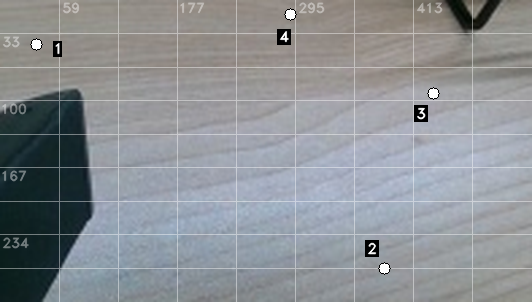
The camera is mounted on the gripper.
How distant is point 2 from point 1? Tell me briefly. The direct distance between point 1 and point 2 works out to 121 mm.
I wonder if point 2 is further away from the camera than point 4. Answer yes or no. No
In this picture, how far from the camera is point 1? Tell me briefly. From the viewpoint of this photo, point 1 is 176 mm away.
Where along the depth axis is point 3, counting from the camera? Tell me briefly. The distance between the lens and point 3 is 196 mm.
